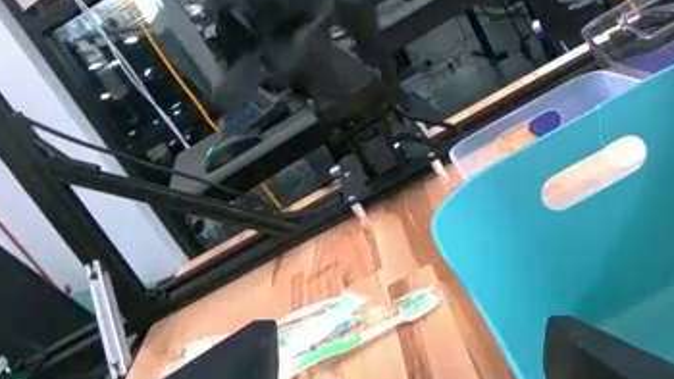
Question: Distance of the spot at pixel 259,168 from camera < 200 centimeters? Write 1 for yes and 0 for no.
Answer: 1

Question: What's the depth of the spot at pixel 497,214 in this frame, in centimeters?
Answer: 32.7 centimeters

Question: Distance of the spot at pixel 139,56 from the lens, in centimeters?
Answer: 375.4 centimeters

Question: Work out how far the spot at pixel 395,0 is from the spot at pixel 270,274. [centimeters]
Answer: 76.2 centimeters

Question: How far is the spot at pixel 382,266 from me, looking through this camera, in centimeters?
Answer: 58.8 centimeters

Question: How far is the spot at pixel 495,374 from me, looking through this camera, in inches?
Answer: 14.3 inches

